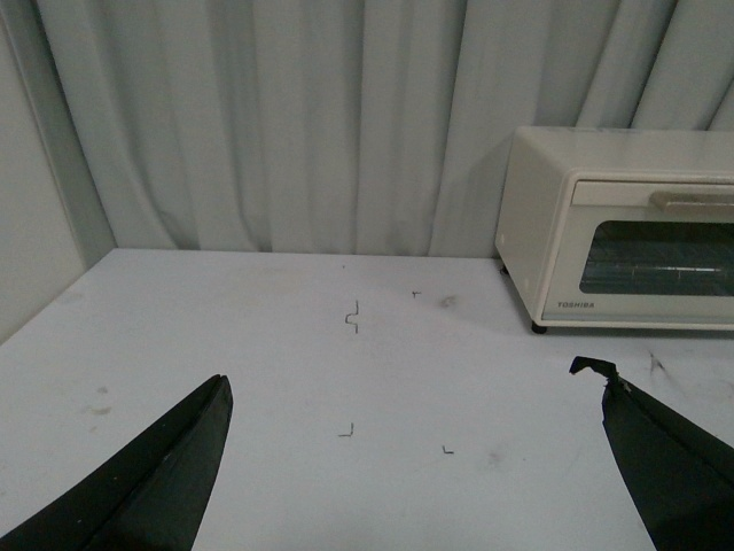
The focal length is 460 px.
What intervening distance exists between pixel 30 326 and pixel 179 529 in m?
0.584

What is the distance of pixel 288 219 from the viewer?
64.7 centimetres

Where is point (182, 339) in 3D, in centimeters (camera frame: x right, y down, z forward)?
(-20.9, 6.5, 51.9)

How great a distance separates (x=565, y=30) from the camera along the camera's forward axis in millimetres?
525

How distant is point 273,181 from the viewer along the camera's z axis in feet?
2.020

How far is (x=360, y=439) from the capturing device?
1.321ft

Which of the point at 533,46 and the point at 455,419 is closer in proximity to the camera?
the point at 455,419

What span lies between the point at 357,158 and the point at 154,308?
320mm

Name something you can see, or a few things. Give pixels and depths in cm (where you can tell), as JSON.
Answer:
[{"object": "oven", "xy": [625, 235]}, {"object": "pale wall", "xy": [29, 230], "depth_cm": 53.9}]

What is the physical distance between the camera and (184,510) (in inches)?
3.17

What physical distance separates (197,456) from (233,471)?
32.2 centimetres

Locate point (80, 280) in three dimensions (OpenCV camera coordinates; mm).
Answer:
(-391, -2, 622)

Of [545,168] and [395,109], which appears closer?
[545,168]

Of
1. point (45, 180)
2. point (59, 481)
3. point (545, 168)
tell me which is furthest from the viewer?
point (45, 180)

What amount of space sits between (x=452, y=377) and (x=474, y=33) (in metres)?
0.377

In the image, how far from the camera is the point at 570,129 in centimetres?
56.5

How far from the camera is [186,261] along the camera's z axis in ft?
2.190

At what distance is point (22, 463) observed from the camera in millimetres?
375
